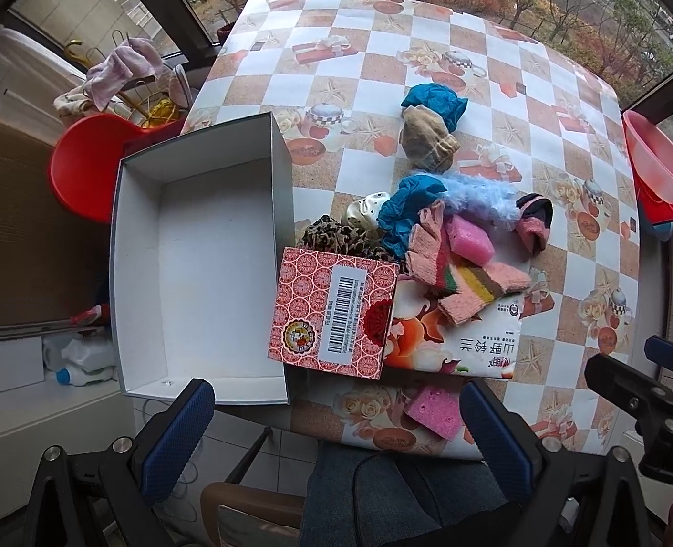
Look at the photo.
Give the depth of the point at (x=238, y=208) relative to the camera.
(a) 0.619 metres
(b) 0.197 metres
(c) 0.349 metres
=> c
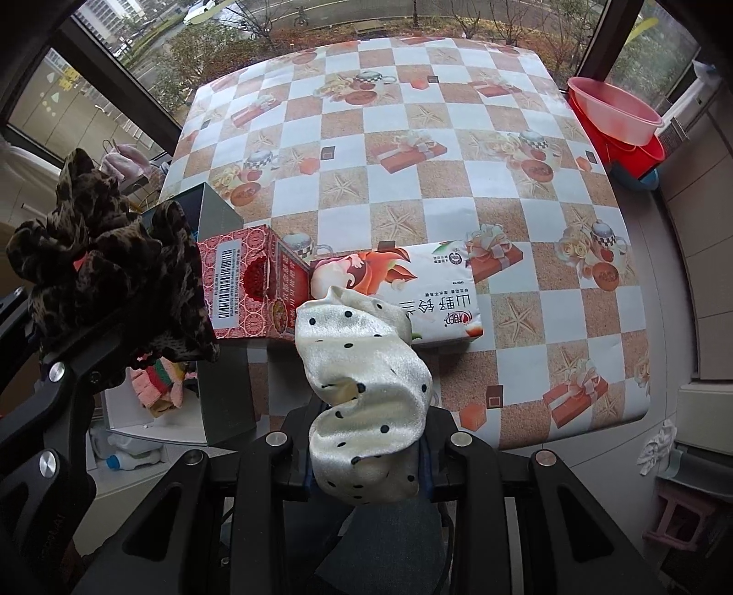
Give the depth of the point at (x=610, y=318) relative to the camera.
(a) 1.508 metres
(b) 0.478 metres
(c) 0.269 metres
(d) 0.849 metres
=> c
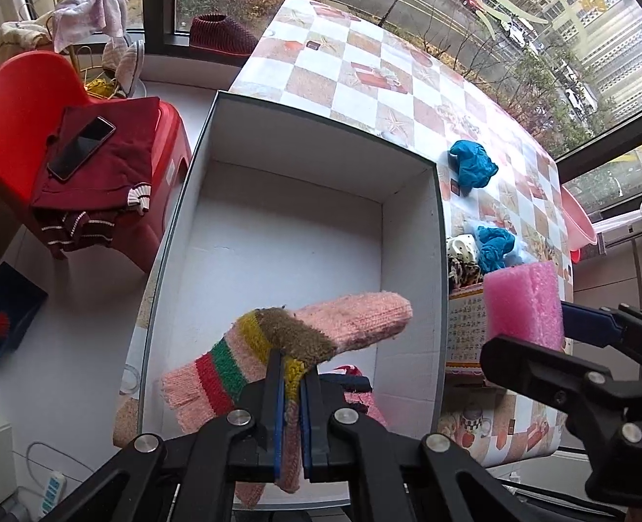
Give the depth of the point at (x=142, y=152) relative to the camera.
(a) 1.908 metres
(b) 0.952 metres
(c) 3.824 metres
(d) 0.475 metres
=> d
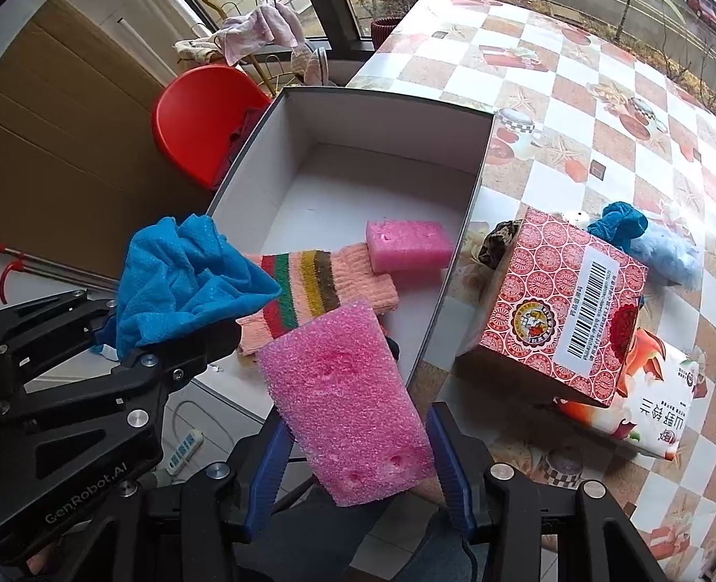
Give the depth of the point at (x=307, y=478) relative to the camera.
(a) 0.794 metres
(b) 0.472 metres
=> a
